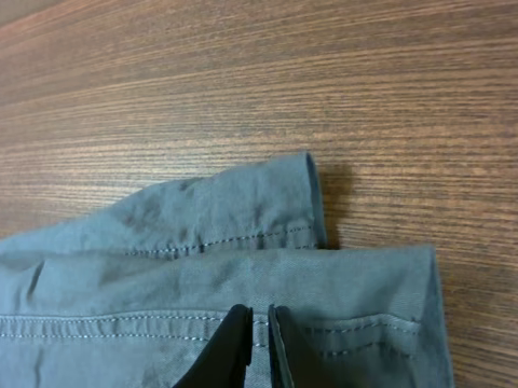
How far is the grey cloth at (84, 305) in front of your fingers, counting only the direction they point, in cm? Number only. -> 6.8
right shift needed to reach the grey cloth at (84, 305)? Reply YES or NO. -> NO
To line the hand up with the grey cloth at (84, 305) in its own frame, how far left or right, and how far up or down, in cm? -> left by 9.2, then down by 5.8
